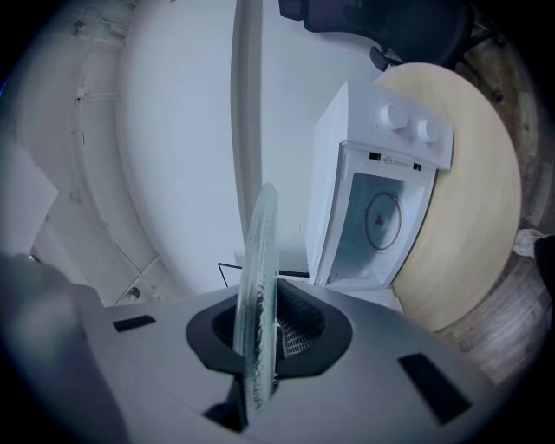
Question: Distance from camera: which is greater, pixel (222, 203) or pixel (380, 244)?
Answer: pixel (222, 203)

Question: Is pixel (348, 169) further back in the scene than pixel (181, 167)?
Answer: no

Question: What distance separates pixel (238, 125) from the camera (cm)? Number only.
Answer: 76.7

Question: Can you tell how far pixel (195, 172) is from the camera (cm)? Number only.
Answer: 87.0

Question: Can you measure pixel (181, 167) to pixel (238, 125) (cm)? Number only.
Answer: 55.7

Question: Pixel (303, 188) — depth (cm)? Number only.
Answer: 98.9

